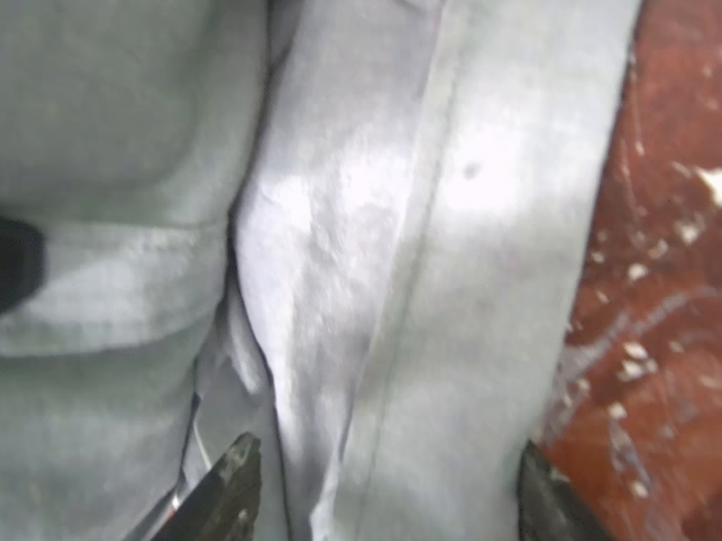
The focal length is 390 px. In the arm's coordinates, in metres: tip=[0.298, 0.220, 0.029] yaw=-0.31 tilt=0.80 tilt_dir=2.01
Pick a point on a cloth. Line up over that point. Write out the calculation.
Cloth: pixel (286, 107)
Where the gripper would land: (373, 452)
Gap right in the picture ≈ -0.027 m
Gap up in the picture ≈ 0.086 m
Picture right, in the arm's axes = (cos(yaw), sin(yaw)) = (cos(-0.31), sin(-0.31)) = (0.952, -0.305)
Picture up, in the arm's axes = (-sin(yaw), cos(yaw)) = (0.305, 0.952)
Move = gap right · picture right + gap up · picture up = -0.027 · (0.952, -0.305) + 0.086 · (0.305, 0.952) = (0.001, 0.090) m
Target = tip + move = (0.298, 0.220) + (0.001, 0.090) = (0.299, 0.310) m
Length of the move = √(0.001² + 0.090²) = 0.090 m
Lined up to begin with (within 0.02 m)? 0.090 ≥ 0.02, so no
